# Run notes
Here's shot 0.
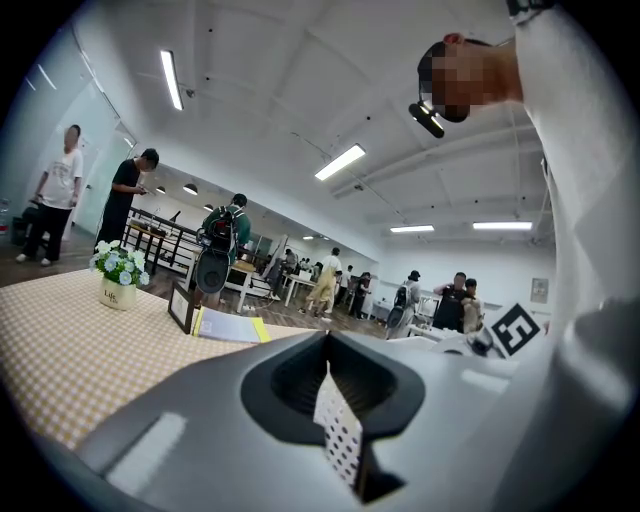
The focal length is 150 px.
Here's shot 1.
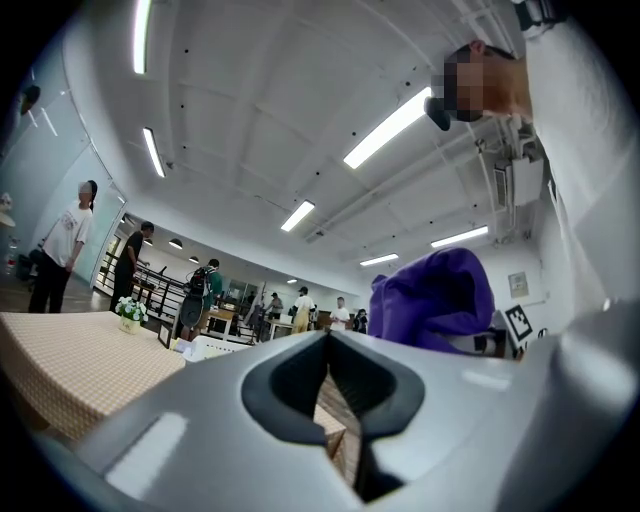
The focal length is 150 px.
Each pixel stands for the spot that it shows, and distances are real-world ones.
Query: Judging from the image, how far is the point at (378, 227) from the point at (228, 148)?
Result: 3.8 meters
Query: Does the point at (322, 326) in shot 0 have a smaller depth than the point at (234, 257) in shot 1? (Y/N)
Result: Y
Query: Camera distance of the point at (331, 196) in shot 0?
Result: 4.2 meters
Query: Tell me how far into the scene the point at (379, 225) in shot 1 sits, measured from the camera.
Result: 3.6 meters
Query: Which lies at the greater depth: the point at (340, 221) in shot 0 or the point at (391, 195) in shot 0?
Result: The point at (340, 221) in shot 0
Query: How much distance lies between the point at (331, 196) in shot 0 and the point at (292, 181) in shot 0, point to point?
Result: 1.2 meters
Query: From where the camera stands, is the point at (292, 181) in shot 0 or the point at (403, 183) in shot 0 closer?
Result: The point at (403, 183) in shot 0
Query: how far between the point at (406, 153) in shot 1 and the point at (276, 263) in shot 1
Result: 3.9 meters
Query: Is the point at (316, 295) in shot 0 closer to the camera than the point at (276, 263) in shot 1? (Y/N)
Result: Y
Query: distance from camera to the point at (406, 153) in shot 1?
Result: 2.0 meters
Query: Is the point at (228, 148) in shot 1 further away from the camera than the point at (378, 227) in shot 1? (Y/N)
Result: N
